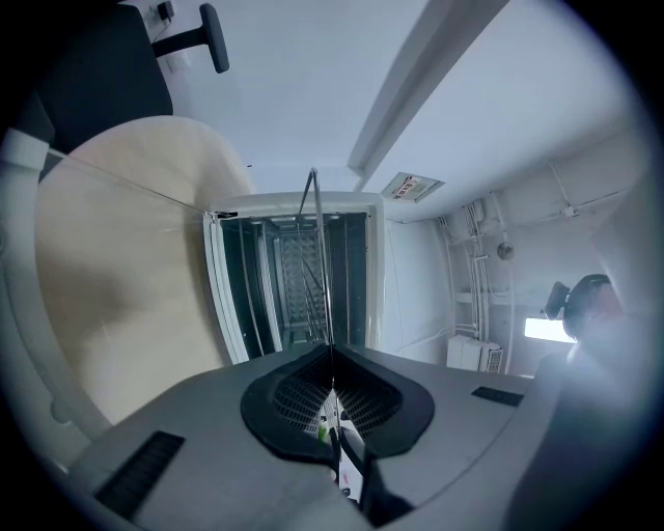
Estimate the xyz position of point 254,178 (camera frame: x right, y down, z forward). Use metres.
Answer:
(-0.689, -0.746, 1.191)

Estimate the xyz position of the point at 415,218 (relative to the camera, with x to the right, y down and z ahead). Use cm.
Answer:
(121.6, -67.2, 211.2)

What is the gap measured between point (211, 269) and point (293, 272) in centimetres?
30.7

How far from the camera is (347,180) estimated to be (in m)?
1.283

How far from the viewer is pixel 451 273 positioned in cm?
208.1

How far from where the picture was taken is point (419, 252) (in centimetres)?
212.2

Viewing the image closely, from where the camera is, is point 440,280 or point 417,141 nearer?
point 417,141

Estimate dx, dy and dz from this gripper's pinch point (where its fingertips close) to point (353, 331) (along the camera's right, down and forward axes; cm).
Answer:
(3.5, 9.3, 21.1)

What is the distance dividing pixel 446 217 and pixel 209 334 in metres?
2.850

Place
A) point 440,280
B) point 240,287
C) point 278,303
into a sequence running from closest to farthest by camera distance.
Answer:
point 240,287
point 278,303
point 440,280

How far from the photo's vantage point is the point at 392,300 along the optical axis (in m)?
1.957

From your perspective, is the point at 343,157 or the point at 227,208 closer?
the point at 227,208

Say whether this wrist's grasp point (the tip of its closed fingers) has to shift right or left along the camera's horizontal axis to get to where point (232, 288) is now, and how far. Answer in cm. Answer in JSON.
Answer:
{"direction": "left", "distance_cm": 17.6}

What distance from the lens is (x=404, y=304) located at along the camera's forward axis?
1982mm

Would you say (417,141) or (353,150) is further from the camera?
(353,150)

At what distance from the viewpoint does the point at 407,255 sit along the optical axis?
2.076 meters

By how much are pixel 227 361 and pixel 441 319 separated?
8.874 ft

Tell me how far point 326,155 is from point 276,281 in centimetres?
110.3

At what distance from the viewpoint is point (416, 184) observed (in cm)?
132.8

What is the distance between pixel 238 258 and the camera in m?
0.250

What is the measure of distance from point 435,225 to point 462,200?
667mm

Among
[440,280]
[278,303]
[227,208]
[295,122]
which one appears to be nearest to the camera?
[227,208]

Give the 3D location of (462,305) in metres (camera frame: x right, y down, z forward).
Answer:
(2.017, 0.656, 2.000)

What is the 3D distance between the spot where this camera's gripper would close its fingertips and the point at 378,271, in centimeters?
15.5

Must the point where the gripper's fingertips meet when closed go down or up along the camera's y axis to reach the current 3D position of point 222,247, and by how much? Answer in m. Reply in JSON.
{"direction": "up", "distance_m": 0.077}

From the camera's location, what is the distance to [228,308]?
0.208 metres

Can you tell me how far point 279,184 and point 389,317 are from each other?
2004 mm
